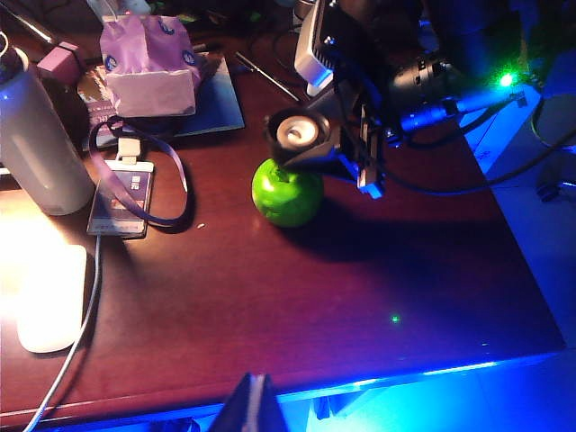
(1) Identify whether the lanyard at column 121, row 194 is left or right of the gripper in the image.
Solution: Left, that's it.
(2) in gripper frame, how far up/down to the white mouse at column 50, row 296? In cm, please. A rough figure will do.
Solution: The TCP, moving up or down in the tool frame to center on the white mouse at column 50, row 296, needs to go 19 centimetres down.
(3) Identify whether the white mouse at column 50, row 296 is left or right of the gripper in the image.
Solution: Left, that's it.
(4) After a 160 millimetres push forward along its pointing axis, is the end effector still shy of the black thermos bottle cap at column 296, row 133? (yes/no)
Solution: yes
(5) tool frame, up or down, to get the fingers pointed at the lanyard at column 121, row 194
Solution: In the gripper's own frame, the vertical direction toward the lanyard at column 121, row 194 is down.
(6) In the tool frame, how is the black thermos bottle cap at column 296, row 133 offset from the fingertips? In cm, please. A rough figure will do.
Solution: Move the gripper 1 centimetre to the right, 4 centimetres down and 33 centimetres forward.
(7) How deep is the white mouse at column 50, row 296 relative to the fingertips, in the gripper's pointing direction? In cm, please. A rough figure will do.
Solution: About 25 centimetres along the axis.
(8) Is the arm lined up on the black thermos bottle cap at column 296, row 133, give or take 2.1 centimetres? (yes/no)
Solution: no
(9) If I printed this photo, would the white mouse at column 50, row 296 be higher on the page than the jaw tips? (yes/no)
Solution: Yes.
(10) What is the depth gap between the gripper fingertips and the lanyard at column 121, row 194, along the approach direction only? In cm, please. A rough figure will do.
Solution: Around 37 centimetres to go.
